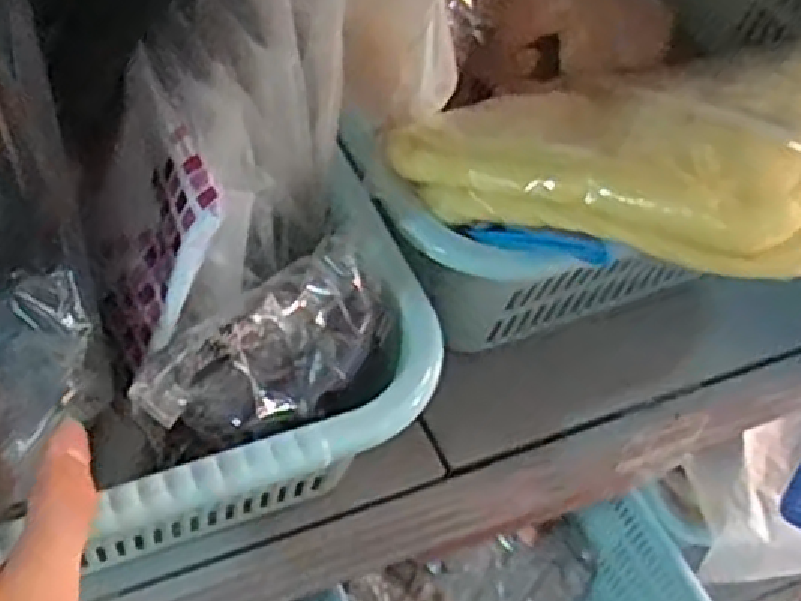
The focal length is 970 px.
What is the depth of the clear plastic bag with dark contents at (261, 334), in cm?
36.9
